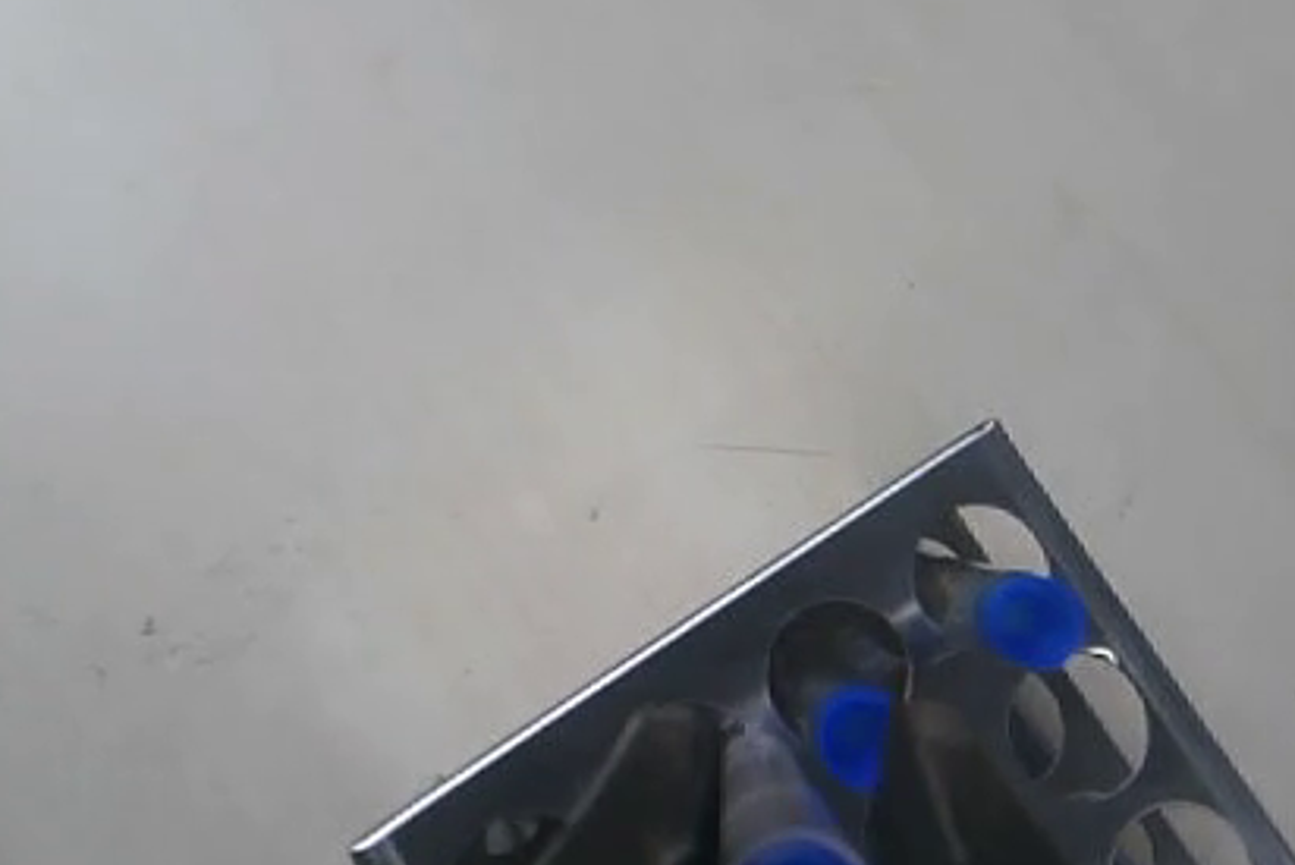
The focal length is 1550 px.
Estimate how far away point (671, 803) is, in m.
0.10
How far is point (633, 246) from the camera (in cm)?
30.5
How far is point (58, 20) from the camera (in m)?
0.30
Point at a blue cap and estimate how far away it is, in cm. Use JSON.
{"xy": [1026, 614], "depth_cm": 18.8}
